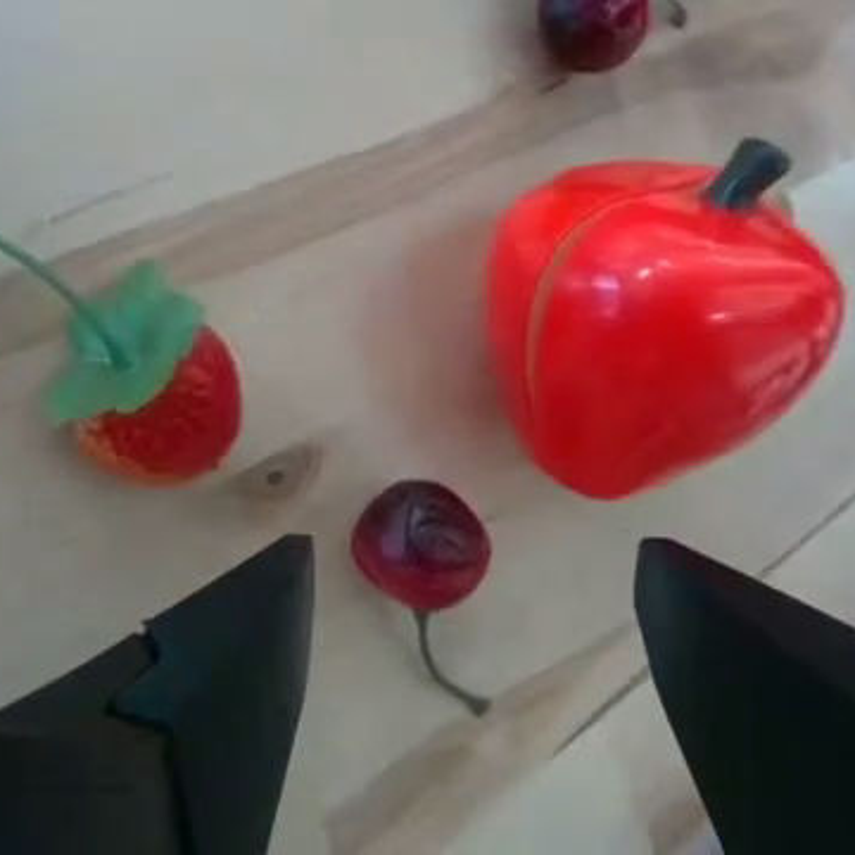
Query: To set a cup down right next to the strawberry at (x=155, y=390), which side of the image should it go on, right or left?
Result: left
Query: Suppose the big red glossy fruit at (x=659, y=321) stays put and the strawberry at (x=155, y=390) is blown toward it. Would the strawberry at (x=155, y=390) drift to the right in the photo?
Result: yes
